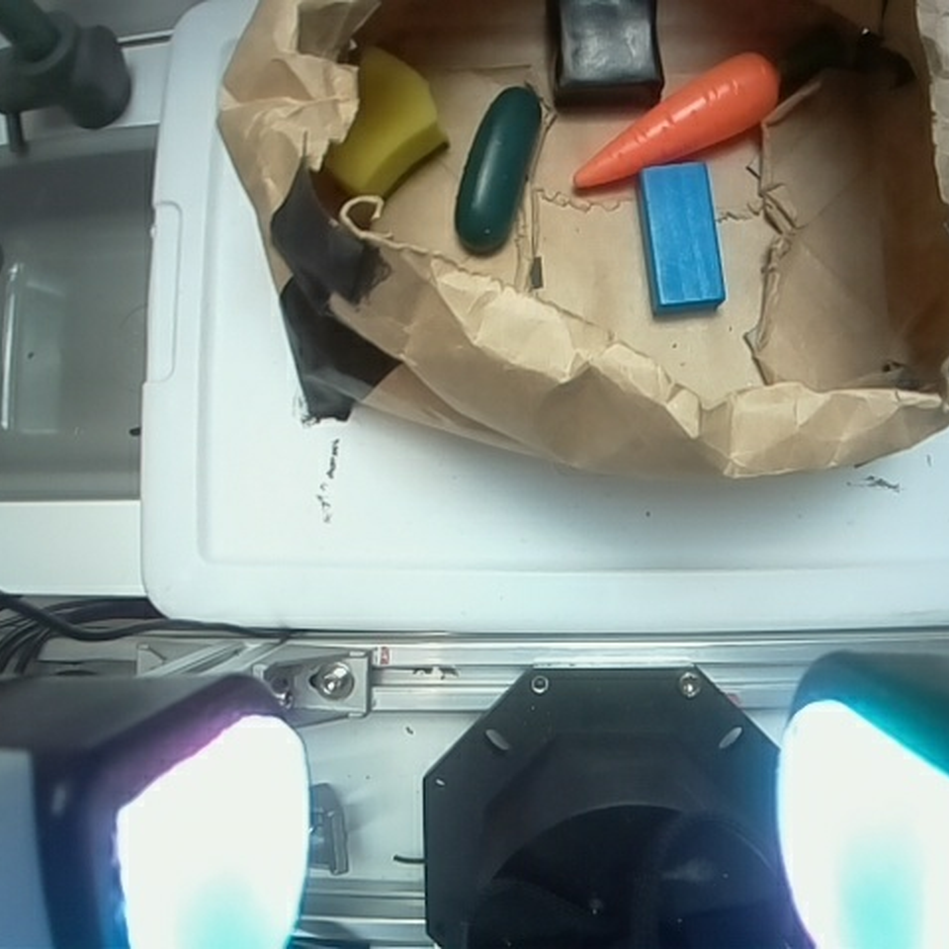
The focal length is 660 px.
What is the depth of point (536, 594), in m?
0.282
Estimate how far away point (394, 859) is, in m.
0.287
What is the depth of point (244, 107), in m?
0.184
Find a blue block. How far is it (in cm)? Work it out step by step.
Position in the image: (677, 196)
Edges: (671, 166), (690, 309)
Apparent size = √((690 - 671)² + (309 - 166)²) = 144 px
True size ≈ 6.2 cm
Depth = focal length · true size / apparent size = 660 · 6.2 / 144 = 28.4 cm
